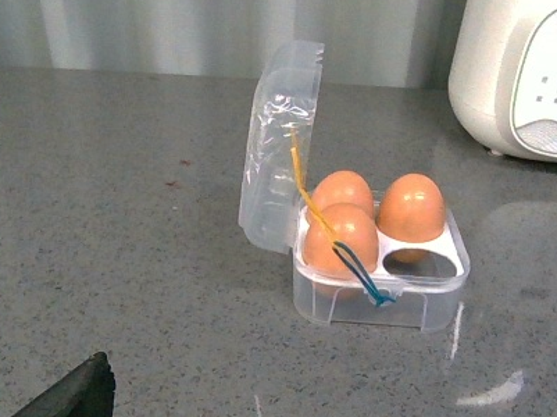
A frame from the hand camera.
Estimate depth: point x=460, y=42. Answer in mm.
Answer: It's roughly 574 mm from the lens.
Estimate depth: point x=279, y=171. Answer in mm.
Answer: It's roughly 267 mm from the lens.
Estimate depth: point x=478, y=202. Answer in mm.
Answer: It's roughly 457 mm from the lens.
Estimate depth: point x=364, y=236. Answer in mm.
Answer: It's roughly 295 mm from the lens.
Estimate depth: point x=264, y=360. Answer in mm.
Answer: It's roughly 280 mm from the lens.
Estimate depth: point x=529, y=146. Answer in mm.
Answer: It's roughly 495 mm from the lens.
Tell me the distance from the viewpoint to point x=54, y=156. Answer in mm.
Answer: About 506 mm.
